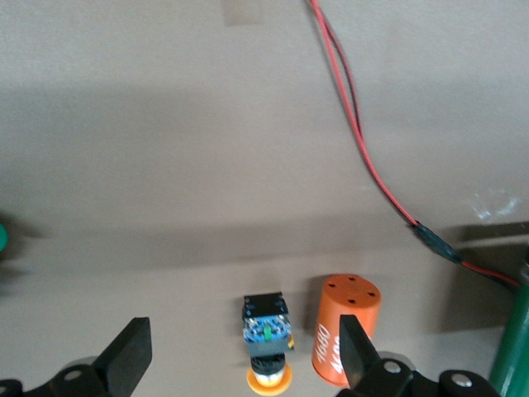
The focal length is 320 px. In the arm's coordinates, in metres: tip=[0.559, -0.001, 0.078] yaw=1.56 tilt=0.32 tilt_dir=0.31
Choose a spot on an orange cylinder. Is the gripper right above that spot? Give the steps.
Orange cylinder: pixel (348, 294)
Spot straight below the gripper: (241, 240)
Offset right in the picture ≈ 0.079 m
Offset up in the picture ≈ -0.039 m
Picture right, in the arm's axes = (cos(yaw), sin(yaw)) = (cos(1.56), sin(1.56)) = (0.011, 1.000)
Picture up, in the arm's axes = (-sin(yaw), cos(yaw)) = (-1.000, 0.011)
Move = offset right * picture right + offset up * picture up = 0.079 * (0.011, 1.000) + (-0.039) * (-1.000, 0.011) = (0.040, 0.079) m
New position = tip + move = (0.559, -0.001) + (0.040, 0.079) = (0.599, 0.078) m
Distance to move = sqrt(0.040^2 + 0.079^2) = 0.089 m
Lined up (within 0.02 m)? 0.089 >= 0.02, so no
